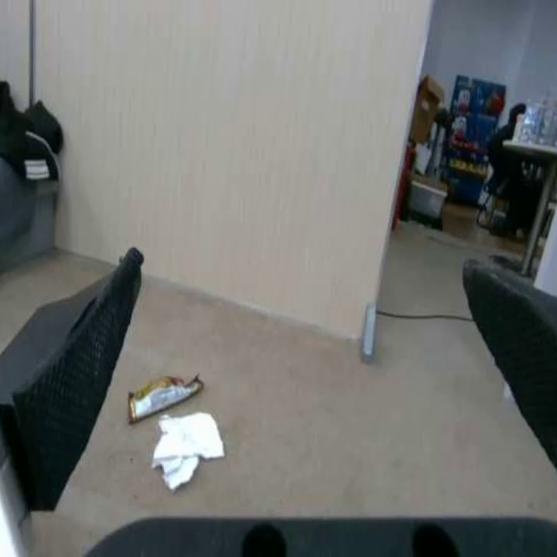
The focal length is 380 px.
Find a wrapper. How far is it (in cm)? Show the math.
Location: (162, 394)
Edge pixels: (128, 409), (198, 378)
Size in the image = sqrt((198 - 128)^2 + (409 - 378)^2) = 77 px
Physical size: about 18.2 cm
Depth = focal length * physical size / size in the image = 380 * 18.2 / 77 = 89.8 cm
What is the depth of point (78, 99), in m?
1.336
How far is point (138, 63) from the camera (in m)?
1.284
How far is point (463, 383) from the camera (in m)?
1.253
